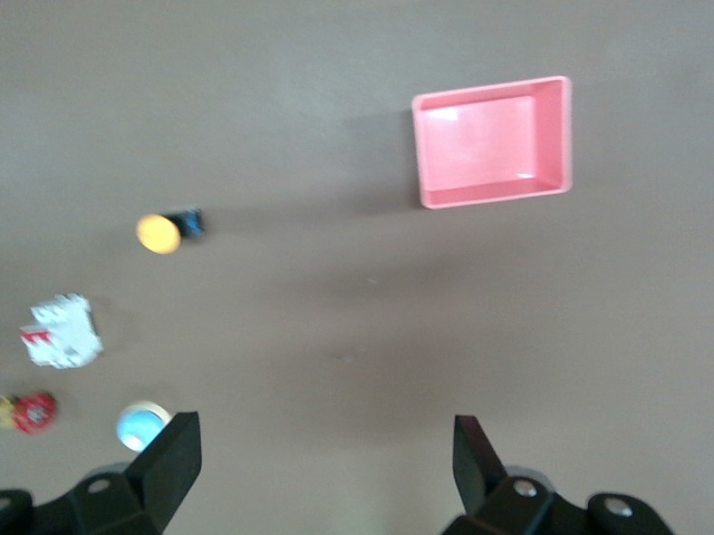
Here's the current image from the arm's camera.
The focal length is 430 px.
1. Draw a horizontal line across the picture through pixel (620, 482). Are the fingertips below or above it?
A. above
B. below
A. above
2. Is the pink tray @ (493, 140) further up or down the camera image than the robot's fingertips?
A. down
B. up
B. up
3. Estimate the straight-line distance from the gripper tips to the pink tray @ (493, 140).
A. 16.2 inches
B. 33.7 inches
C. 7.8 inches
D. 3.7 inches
A. 16.2 inches
